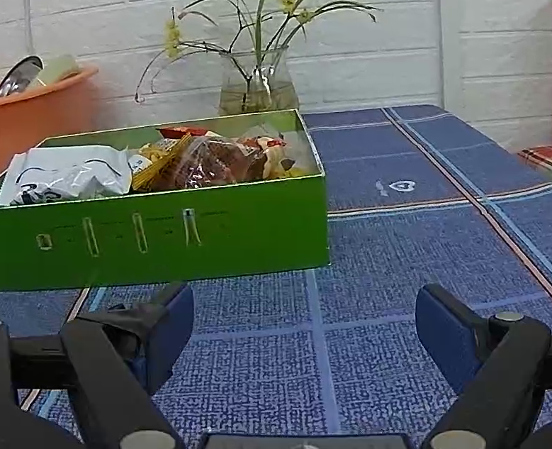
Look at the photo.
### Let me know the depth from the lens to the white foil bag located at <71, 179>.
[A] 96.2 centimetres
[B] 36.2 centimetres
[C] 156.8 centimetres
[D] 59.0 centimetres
B

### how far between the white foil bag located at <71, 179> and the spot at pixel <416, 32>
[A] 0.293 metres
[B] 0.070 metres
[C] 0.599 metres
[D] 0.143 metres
C

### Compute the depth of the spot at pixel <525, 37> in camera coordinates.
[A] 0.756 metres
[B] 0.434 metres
A

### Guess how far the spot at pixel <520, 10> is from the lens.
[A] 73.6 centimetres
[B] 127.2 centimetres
A

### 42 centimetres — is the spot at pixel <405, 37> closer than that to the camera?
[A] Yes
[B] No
B

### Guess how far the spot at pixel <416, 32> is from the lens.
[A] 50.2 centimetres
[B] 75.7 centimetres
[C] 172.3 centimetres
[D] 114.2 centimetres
B

